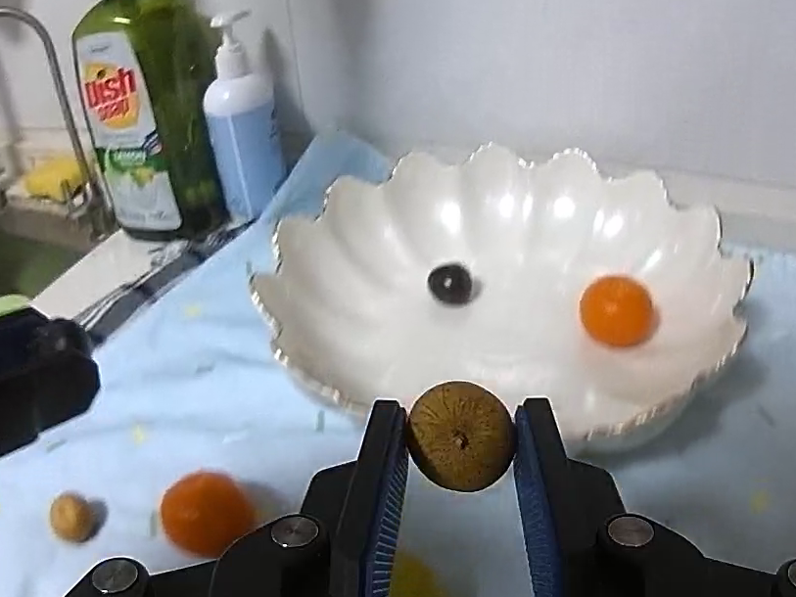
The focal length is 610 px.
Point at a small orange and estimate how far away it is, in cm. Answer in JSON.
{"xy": [616, 310], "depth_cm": 34.0}
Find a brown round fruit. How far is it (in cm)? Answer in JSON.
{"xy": [459, 435], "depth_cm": 11.1}
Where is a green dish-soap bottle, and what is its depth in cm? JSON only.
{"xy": [149, 129], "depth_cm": 43.5}
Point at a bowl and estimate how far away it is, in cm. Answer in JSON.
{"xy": [697, 364], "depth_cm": 28.1}
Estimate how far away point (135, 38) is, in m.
0.396
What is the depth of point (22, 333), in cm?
13.1
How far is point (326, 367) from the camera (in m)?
0.315
